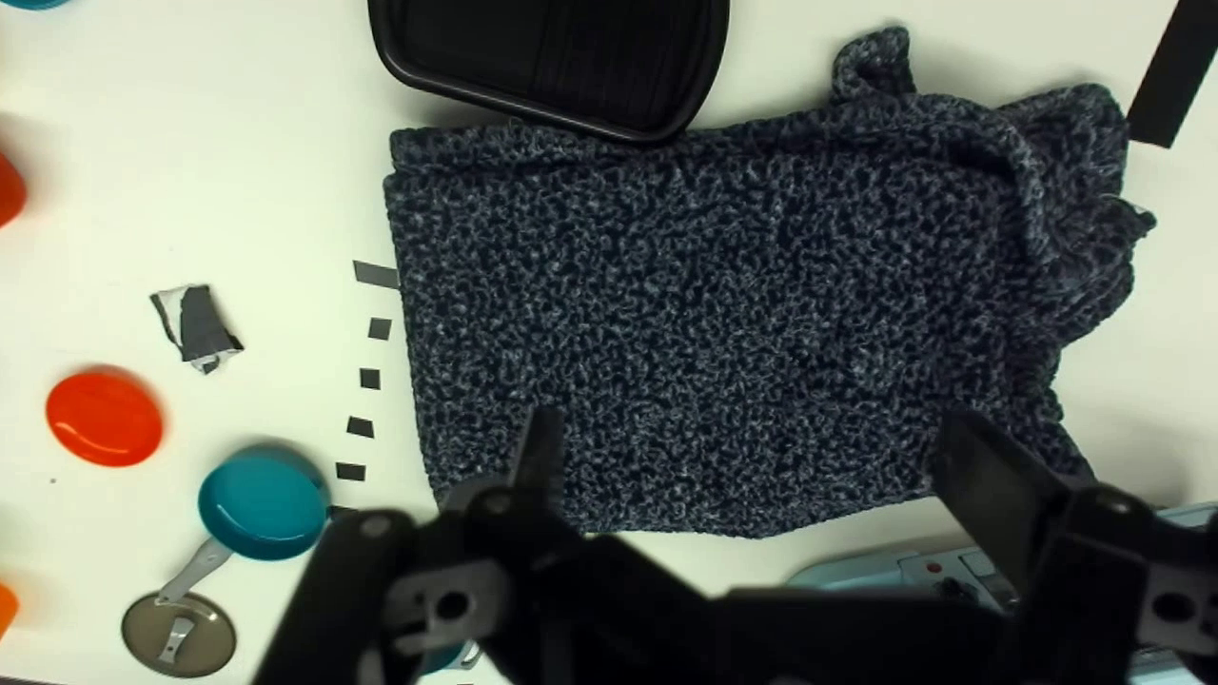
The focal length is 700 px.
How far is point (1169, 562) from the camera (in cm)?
11.0
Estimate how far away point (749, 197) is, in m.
0.53
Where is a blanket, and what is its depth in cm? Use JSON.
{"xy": [695, 314], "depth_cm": 55.9}
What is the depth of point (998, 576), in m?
0.66
